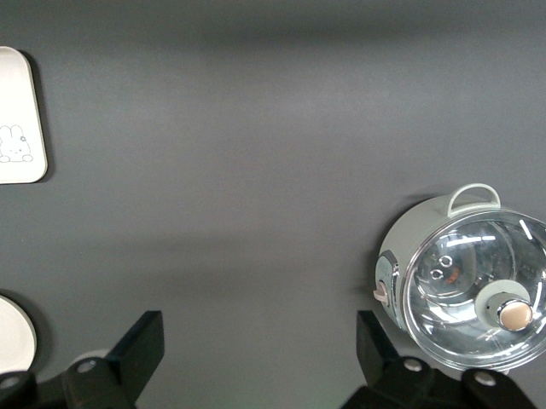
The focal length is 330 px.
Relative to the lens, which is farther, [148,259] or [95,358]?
[148,259]

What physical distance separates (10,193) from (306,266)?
0.547 metres

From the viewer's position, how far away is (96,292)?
0.618m

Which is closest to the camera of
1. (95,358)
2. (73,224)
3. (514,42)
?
(95,358)

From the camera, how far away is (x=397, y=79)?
0.534 meters

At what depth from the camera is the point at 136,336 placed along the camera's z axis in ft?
0.418

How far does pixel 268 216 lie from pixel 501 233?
0.375 metres

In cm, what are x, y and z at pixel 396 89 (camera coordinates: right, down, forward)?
(19.8, -19.1, 53.7)

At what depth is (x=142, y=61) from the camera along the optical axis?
0.538 m

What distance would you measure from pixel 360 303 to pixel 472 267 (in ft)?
0.650

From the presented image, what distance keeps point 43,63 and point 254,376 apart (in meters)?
0.674

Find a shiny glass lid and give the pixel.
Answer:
(478,285)

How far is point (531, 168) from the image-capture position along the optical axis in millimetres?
556

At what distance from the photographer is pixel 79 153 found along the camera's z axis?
0.569m

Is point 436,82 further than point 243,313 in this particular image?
No

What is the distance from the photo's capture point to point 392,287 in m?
0.485

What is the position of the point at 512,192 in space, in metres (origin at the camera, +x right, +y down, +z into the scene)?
(0.410, -0.022, 0.565)

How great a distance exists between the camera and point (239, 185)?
0.573 m
